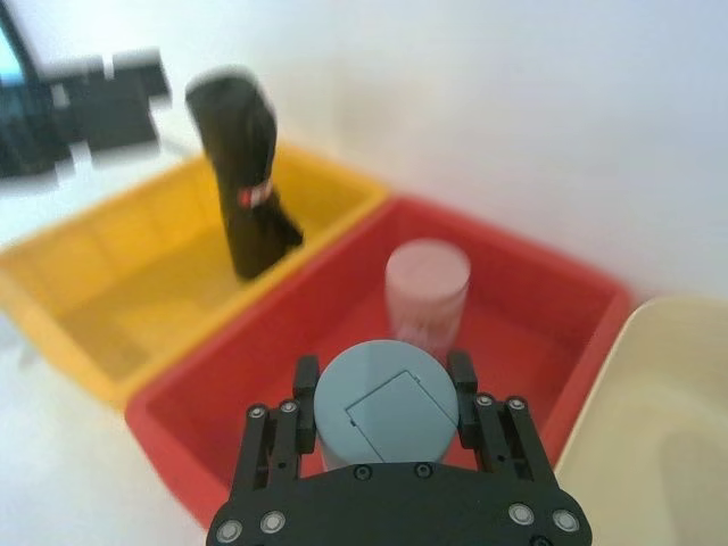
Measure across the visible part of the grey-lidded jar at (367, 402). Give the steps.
Real size ≈ 4.6 cm
Opposite edges: (314, 406), (457, 397)
Apparent size = √((457 − 314)² + (406 − 397)²) = 143 px
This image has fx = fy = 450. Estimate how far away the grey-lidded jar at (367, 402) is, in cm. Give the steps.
Depth = focal length × real size ÷ apparent size = 450 × 4.6 ÷ 143 = 14.5 cm
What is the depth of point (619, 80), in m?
0.231
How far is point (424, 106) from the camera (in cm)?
31.3
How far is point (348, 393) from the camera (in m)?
0.145
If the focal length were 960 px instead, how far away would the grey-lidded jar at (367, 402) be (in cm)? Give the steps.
Depth = focal length × real size ÷ apparent size = 960 × 4.6 ÷ 143 = 30.9 cm
